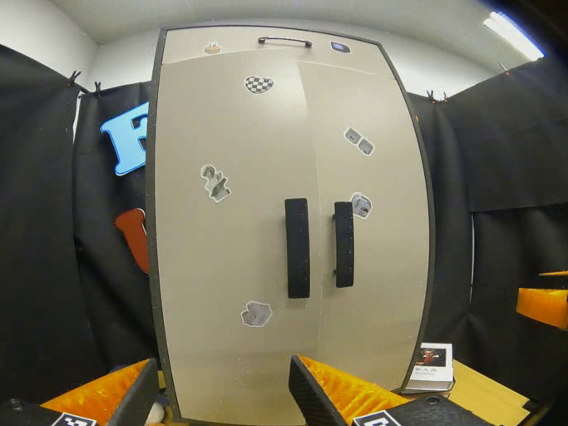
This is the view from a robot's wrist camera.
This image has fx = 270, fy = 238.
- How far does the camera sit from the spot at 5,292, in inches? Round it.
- 16 in.
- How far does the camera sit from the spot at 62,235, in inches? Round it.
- 28 in.
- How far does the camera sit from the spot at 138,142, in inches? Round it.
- 36 in.
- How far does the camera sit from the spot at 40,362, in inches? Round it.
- 17 in.
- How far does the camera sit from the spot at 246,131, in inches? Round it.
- 14 in.
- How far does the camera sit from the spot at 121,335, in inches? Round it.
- 33 in.
